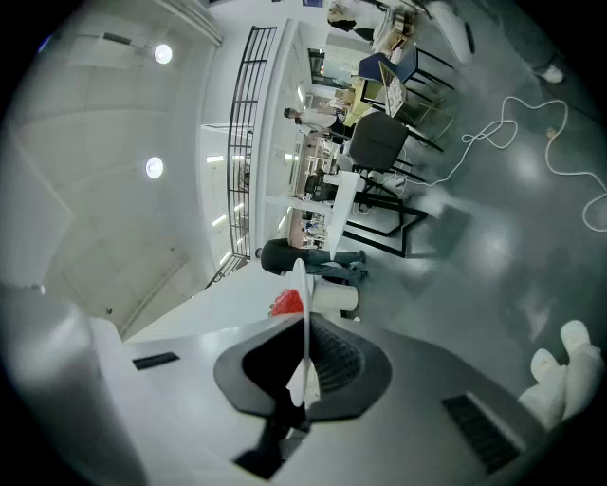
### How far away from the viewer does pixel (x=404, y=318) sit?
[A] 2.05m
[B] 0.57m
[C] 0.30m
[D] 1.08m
D

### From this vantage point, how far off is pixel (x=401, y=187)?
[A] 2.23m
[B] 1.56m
B

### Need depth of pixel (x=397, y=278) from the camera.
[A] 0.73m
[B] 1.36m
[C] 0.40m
B

